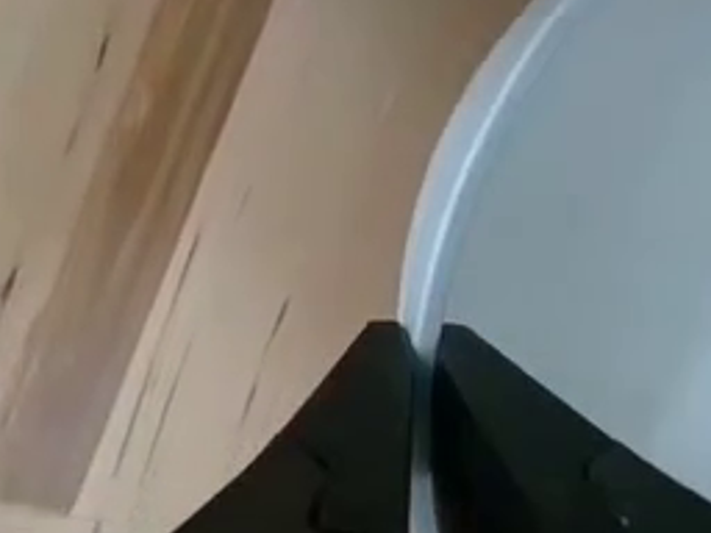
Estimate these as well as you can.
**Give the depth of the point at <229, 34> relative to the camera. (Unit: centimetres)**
about 15.6 centimetres

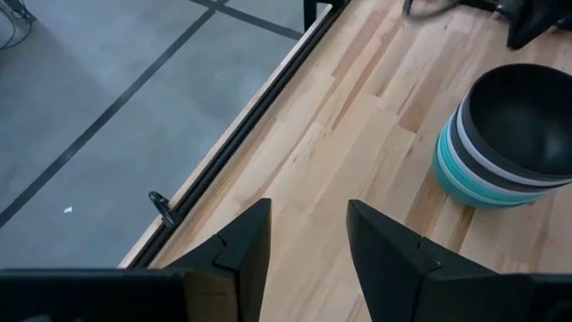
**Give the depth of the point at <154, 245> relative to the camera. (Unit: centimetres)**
about 47.7 centimetres

